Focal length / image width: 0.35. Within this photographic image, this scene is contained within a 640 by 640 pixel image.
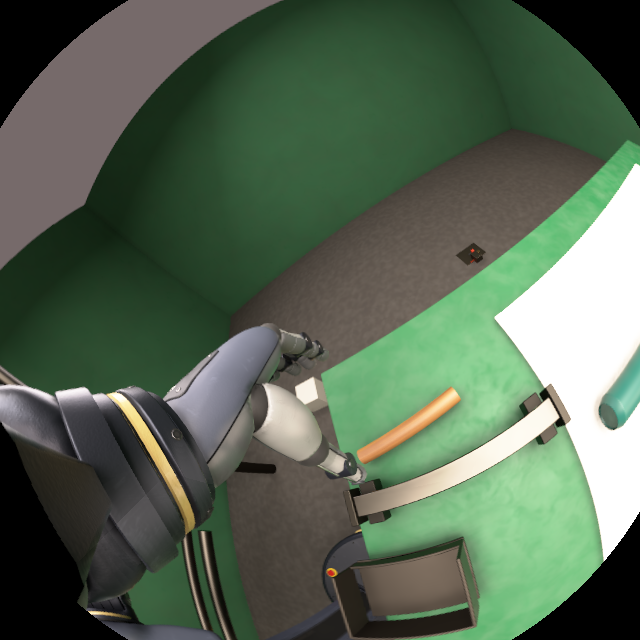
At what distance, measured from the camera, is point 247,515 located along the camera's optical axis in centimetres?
110.6

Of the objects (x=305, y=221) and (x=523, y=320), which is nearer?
(x=523, y=320)

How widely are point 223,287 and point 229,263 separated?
13.15 inches

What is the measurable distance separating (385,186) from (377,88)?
1.070 metres

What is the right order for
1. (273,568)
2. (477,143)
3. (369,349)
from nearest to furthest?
(369,349) < (273,568) < (477,143)

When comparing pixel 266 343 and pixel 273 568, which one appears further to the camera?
pixel 273 568

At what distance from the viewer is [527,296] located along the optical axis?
27.0cm

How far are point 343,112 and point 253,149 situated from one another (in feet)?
2.884

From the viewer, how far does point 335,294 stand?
1.751 m

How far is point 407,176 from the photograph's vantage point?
6.315 feet

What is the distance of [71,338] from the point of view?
86.9cm

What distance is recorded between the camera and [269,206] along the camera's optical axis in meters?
1.940

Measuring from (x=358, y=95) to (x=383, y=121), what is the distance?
0.355m

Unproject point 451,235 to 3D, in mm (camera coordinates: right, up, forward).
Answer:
(937, 602, 1336)

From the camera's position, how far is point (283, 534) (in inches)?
35.82

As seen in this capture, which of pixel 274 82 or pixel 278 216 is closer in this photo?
pixel 274 82

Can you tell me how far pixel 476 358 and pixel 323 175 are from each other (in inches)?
82.67

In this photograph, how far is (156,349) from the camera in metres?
1.560

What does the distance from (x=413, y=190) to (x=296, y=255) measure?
1434 mm

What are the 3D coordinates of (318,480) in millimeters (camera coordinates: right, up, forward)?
(-8, -894, 1032)

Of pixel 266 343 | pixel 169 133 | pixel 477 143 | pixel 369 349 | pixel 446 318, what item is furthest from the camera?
pixel 477 143

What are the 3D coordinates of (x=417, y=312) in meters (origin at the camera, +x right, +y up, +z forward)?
(0.572, 0.044, 1.234)

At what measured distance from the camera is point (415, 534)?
20.2cm
